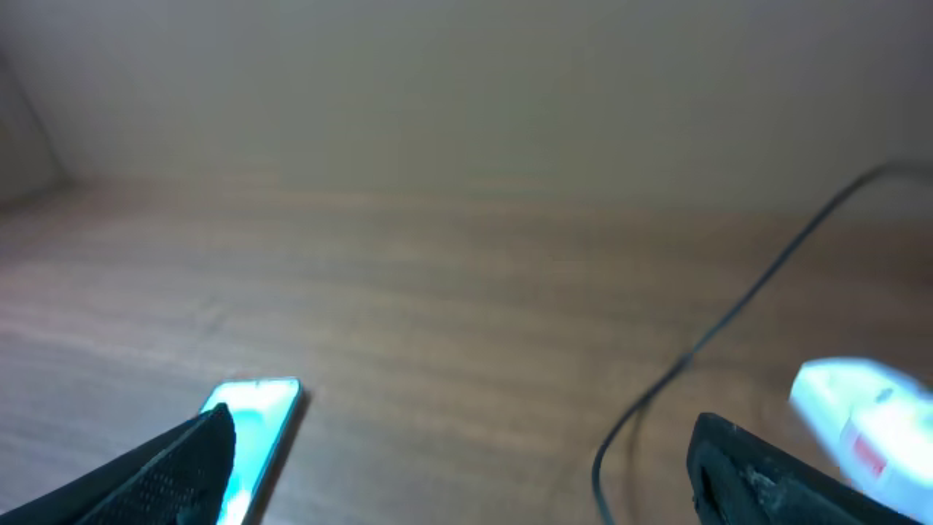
Q1. Is the socket near (863, 423) on the gripper's right or left side? Format: JSON
A1. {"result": "right"}

Q2. Estimate how much forward motion is left before the fingertips draw level with the socket near (863, 423). Answer in centimeters. Round it. Format: JSON
A2. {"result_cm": 10}

